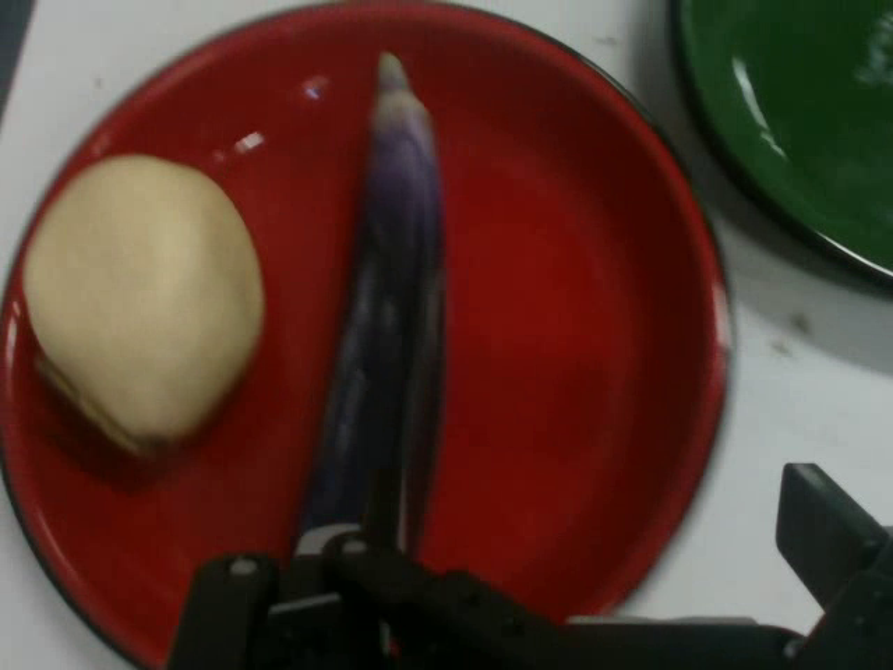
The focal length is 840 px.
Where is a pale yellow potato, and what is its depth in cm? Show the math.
Location: (141, 293)
Edges: (51, 204), (237, 383)
Size in the image = sqrt((237 - 51)^2 + (383 - 204)^2) = 258 px
Physical size ≈ 8.6 cm
Distance = focal length * physical size / size in the image = 840 * 8.6 / 258 = 28.0 cm
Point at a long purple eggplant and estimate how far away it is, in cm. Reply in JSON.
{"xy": [392, 321], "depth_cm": 27.8}
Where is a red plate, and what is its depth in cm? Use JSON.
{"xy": [572, 279], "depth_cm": 30.1}
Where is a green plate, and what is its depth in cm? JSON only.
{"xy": [796, 126], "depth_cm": 30.4}
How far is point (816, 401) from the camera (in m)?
0.28
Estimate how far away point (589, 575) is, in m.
0.25
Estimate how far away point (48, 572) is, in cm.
26.8
